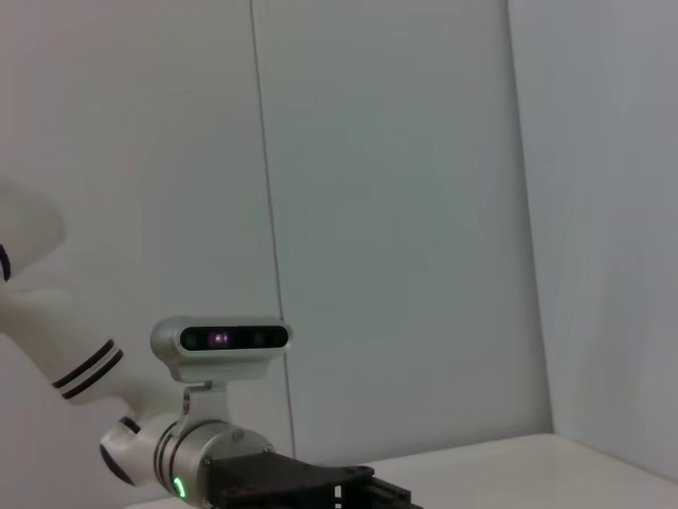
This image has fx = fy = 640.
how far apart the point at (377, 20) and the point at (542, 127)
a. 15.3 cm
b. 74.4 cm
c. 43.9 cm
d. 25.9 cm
d
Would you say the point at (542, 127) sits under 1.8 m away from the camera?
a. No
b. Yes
b
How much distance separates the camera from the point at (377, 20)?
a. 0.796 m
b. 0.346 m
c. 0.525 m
a
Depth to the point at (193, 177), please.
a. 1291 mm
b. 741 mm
b
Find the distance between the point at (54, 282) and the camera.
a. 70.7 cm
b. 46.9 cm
a
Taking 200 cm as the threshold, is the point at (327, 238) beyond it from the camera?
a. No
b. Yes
a
